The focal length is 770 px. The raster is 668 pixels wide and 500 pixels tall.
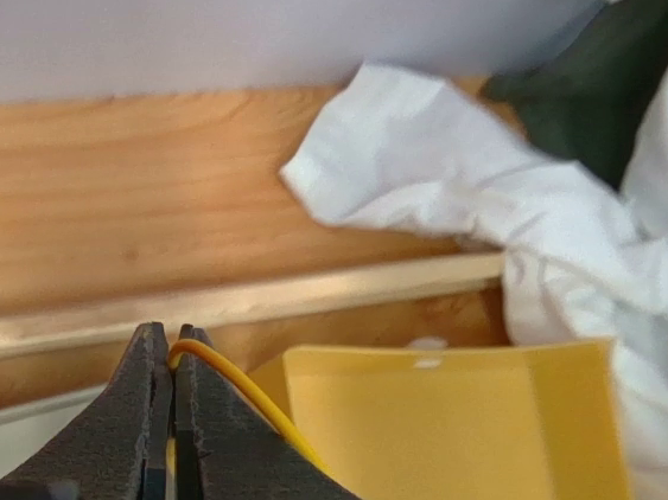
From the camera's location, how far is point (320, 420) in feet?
1.382

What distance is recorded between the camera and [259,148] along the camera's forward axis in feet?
1.515

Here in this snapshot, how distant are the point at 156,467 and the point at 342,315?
14.37 inches

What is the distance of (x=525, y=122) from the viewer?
555 millimetres

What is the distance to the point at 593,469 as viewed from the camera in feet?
1.457

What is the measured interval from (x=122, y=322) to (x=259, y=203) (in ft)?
0.427

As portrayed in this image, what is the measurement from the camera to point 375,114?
0.496 meters

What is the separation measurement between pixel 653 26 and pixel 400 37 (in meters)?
0.138

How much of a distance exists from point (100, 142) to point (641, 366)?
0.313 m

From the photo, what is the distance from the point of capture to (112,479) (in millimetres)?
74

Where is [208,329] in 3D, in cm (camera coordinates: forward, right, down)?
(41.0, -6.8, 4.3)

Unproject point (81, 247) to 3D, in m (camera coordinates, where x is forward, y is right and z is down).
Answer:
(0.393, -0.134, -0.002)

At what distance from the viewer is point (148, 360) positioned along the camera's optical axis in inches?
4.66

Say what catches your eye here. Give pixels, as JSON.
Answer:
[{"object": "yellow cable", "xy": [243, 388]}]

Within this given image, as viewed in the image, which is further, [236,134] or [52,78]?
[236,134]

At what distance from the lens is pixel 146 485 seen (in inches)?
2.94

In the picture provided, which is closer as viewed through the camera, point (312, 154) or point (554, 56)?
point (312, 154)

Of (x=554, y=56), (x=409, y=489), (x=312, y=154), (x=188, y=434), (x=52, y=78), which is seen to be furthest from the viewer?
(x=554, y=56)
